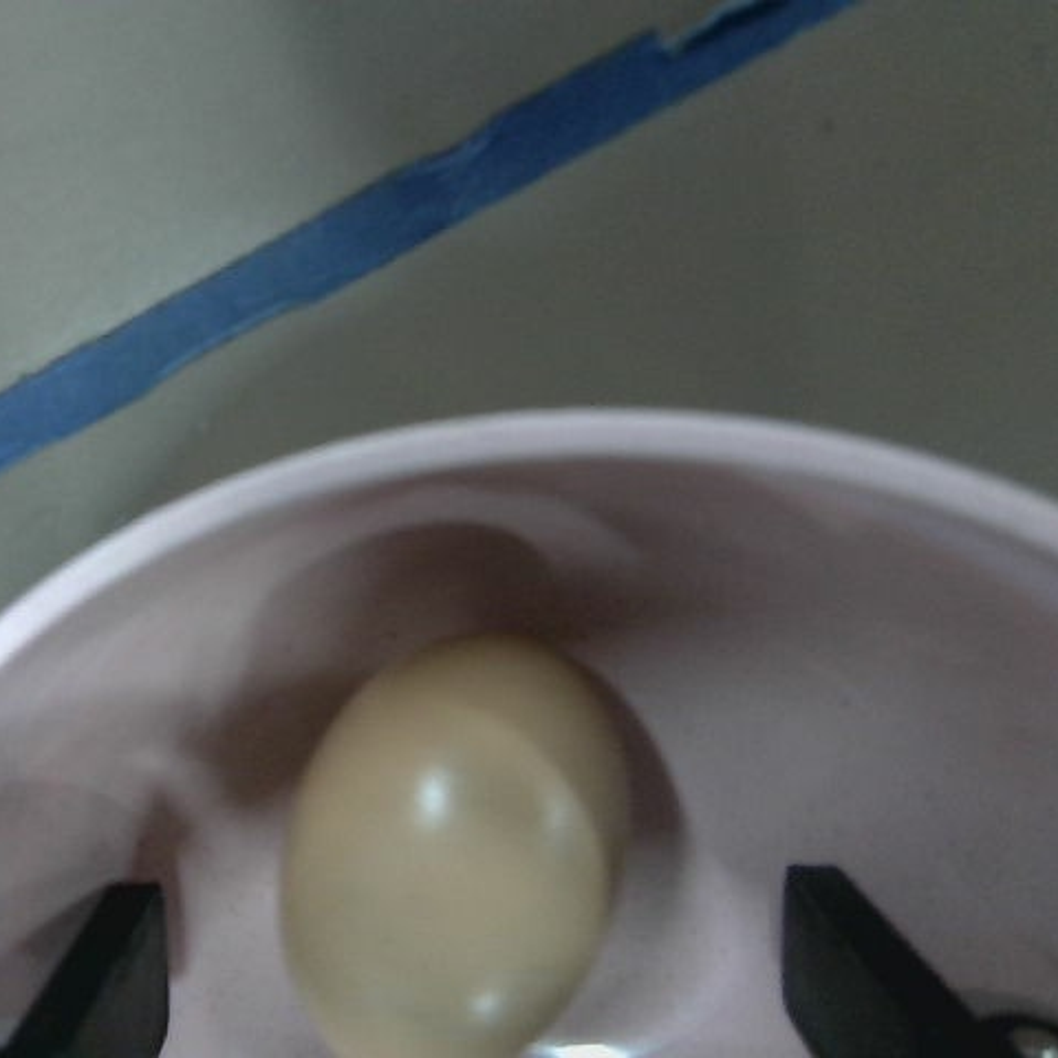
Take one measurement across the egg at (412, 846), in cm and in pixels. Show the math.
True size ≈ 4.4 cm
Opposite edges: (287, 846), (624, 846)
Size in the image = 624 − 287 = 337 px
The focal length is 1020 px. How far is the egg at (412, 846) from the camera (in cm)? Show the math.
Depth = focal length × true size / size in the image = 1020 × 4.4 / 337 = 13.3 cm
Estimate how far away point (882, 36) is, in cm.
13.5
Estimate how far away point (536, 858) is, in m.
0.12
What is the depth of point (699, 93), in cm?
13.6
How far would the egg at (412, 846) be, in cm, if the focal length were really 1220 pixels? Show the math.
Depth = focal length × true size / size in the image = 1220 × 4.4 / 337 = 15.9 cm
